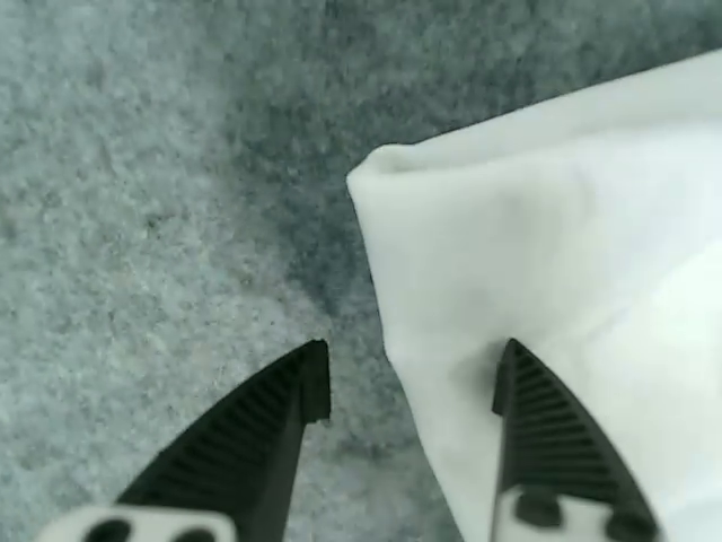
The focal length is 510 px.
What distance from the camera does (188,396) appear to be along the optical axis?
14.5 centimetres

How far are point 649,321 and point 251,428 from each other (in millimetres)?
98

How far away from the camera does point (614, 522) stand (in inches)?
2.67

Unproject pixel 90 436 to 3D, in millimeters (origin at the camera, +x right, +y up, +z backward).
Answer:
(-79, -48, -150)

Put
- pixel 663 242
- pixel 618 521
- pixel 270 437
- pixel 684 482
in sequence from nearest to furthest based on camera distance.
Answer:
pixel 618 521 < pixel 270 437 < pixel 663 242 < pixel 684 482

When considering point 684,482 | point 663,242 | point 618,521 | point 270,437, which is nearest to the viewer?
point 618,521

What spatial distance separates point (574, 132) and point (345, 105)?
1.99 inches

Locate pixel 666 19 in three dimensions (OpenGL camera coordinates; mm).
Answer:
(66, 54, -109)

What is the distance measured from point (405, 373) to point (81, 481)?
106 mm

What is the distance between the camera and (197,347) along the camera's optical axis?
139mm

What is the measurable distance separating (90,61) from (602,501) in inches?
5.07

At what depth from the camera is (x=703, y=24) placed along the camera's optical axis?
109 mm

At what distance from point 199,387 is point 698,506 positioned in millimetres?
149

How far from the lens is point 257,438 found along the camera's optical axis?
0.313ft

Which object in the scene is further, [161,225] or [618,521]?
[161,225]

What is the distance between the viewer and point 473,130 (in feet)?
0.375

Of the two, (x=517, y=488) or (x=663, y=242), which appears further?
(x=663, y=242)

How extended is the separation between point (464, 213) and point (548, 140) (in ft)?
0.078

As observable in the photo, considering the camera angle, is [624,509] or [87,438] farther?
[87,438]

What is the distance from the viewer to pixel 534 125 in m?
0.112

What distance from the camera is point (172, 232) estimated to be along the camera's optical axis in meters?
0.127

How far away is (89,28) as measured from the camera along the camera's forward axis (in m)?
0.110

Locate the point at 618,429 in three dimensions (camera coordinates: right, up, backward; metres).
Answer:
(0.070, -0.042, -0.139)
